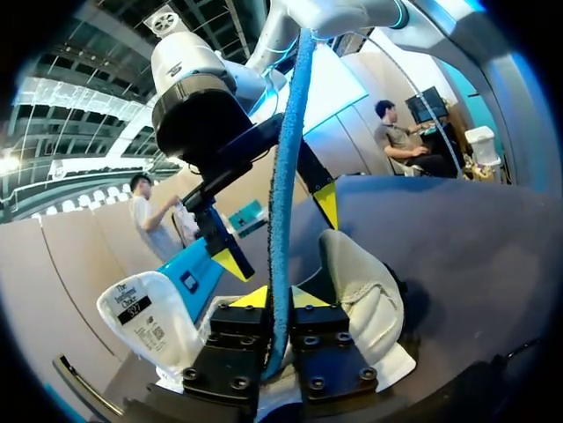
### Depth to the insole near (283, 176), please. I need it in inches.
2.6 in

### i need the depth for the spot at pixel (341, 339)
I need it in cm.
6.0 cm

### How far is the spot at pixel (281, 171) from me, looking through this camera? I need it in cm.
6.5 cm

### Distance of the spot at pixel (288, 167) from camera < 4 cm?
no

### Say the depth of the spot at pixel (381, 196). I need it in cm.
41.3 cm

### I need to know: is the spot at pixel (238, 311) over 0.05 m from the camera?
yes

